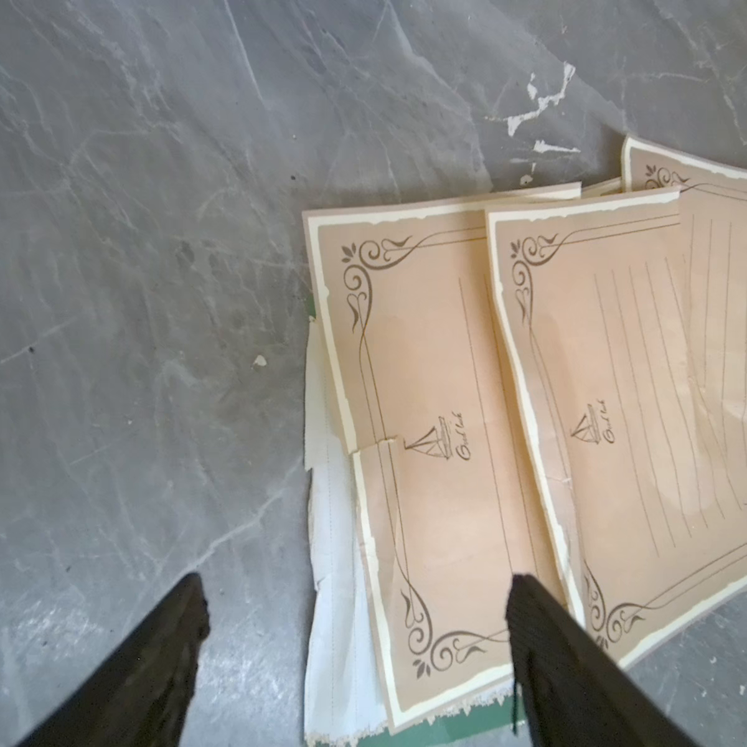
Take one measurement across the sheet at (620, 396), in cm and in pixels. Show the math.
Physical size ≈ 18.4 cm
Endpoints: (576, 201), (674, 632)
Size in the image = sqrt((674 - 576)^2 + (632 - 201)^2) = 442 px
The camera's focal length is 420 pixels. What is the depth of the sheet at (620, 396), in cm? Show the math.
Depth = focal length * physical size / size in the image = 420 * 18.4 / 442 = 17.5 cm
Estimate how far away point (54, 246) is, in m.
0.145
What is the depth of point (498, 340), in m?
0.180
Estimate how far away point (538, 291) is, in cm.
17.5
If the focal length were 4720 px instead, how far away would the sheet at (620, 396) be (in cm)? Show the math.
Depth = focal length * physical size / size in the image = 4720 * 18.4 / 442 = 196.5 cm
